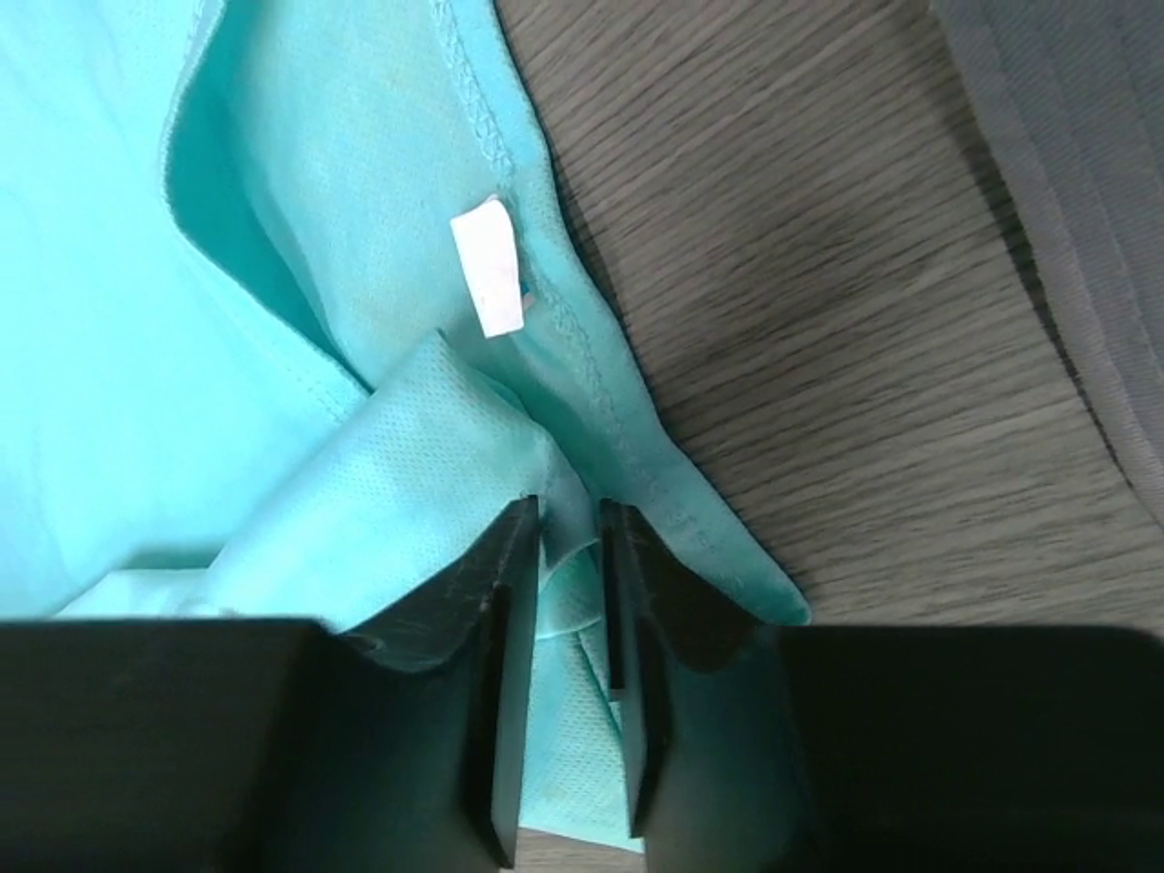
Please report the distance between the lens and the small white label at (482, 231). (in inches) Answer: The depth is 5.6 in.
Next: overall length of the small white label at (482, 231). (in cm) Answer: I'd put the small white label at (482, 231) at 2.5 cm.
